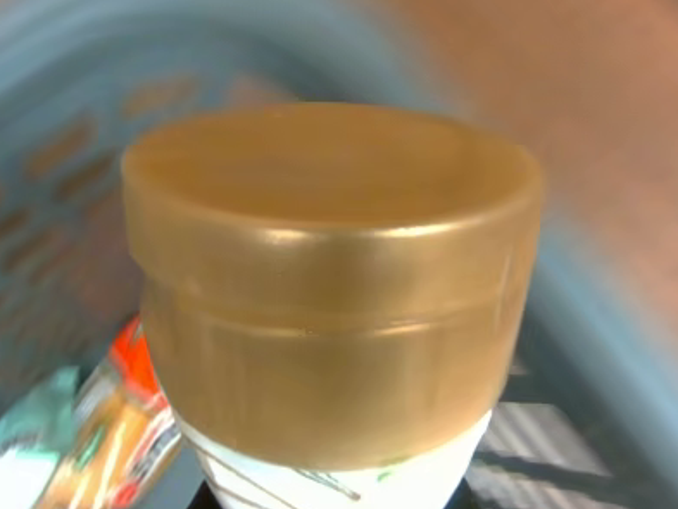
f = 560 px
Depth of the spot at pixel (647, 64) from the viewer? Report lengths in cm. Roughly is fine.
47 cm, roughly.
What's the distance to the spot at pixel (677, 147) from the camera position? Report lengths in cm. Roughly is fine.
46 cm.
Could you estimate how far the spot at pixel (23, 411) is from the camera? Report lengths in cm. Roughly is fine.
About 31 cm.
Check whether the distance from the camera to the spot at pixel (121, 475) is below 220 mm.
no
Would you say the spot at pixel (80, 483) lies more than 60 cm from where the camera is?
no
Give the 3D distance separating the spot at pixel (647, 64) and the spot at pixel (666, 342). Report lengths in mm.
231 mm
